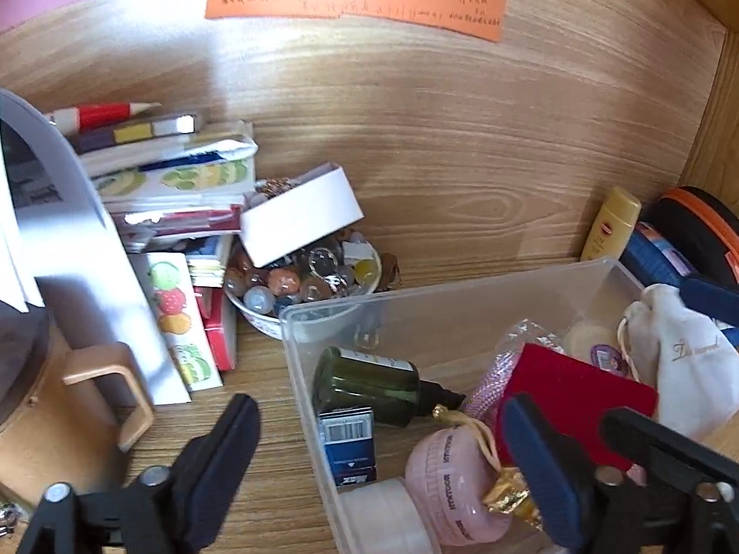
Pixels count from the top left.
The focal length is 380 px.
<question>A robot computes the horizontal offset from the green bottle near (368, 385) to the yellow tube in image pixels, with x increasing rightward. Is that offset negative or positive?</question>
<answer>positive</answer>
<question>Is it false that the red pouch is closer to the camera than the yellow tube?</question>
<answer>no</answer>
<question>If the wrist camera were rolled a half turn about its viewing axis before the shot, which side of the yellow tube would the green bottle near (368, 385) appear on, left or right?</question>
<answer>right</answer>
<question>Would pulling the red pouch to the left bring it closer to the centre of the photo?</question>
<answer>yes</answer>
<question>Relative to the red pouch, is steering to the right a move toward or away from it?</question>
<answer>toward</answer>
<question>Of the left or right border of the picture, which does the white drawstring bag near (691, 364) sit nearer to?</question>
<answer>right</answer>
